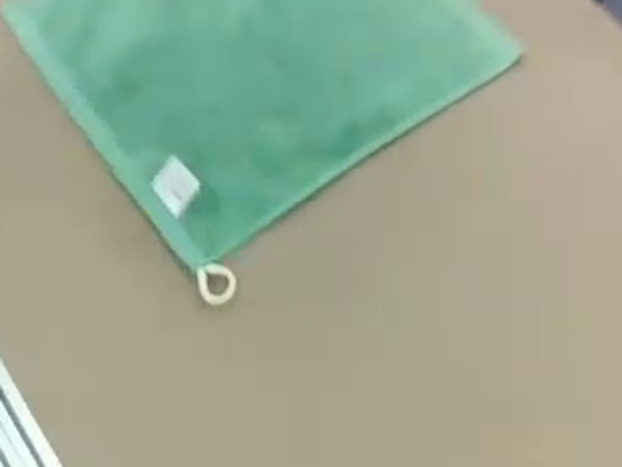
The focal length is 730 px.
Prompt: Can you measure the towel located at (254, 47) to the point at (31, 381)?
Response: 32.8 centimeters

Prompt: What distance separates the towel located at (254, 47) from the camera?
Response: 60.7 centimeters

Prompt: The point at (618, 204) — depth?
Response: 55.2 centimeters

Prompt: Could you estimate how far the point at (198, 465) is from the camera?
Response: 48.6 centimeters

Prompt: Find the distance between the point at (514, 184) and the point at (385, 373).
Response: 18.1 centimeters

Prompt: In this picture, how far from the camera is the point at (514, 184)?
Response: 55.9 centimeters

